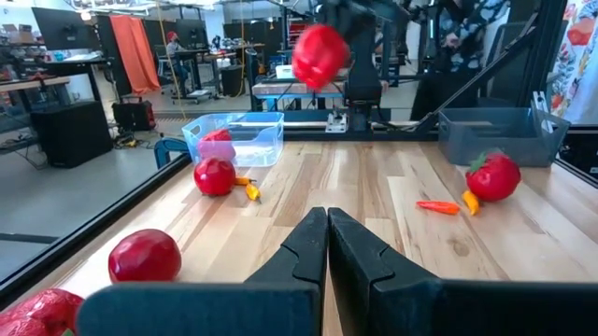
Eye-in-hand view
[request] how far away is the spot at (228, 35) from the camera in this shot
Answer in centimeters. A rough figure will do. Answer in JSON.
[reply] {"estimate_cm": 495}
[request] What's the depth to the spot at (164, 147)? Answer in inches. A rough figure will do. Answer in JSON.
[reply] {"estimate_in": 26}
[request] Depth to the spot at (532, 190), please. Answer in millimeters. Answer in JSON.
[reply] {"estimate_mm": 473}
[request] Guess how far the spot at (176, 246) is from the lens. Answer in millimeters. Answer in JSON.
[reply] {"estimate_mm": 324}
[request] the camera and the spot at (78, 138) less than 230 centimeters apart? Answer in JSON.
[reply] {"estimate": false}
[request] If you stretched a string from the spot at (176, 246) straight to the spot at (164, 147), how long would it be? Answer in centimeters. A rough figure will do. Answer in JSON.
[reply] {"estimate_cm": 41}
